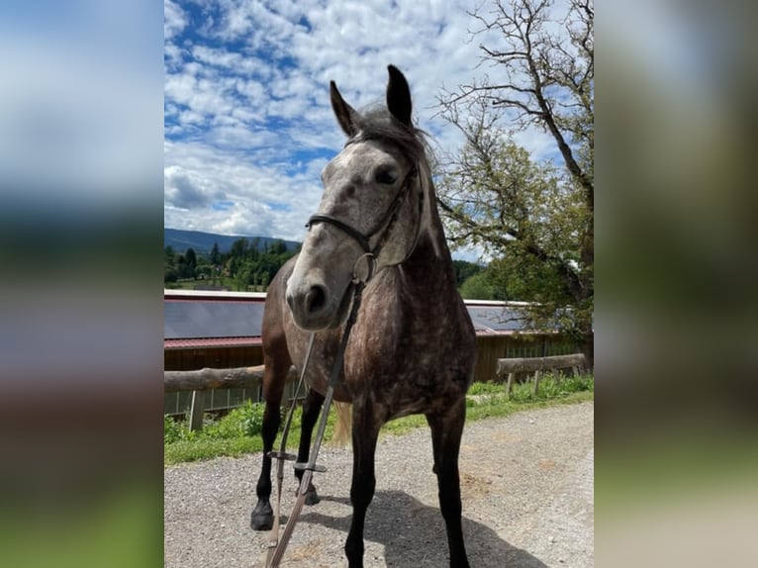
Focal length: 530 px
(1) Quick one: the wooden log located at column 217, row 379 or the bridle located at column 379, row 226, which is farther out from the camera? Tell me briefly.
Solution: Farther: the wooden log
(2) Calculate the distance from the bridle located at column 379, row 226 to the wooden log located at column 217, row 379. I need it in metres. Roughly is fine. Tell me briefly.
Solution: Estimated: 2.5 metres.
